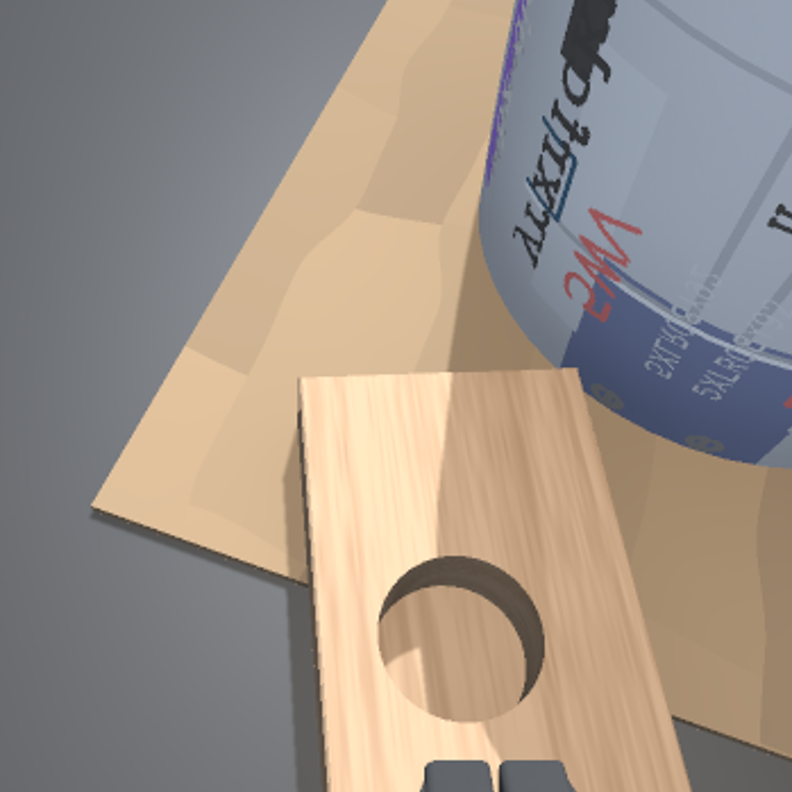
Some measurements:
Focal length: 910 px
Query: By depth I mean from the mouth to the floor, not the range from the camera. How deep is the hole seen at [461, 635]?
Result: ~1.4 cm
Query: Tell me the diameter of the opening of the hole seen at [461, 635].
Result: ~2.7 cm
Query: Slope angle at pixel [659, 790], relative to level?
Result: ~0°
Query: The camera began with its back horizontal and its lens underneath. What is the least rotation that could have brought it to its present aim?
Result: ~33°
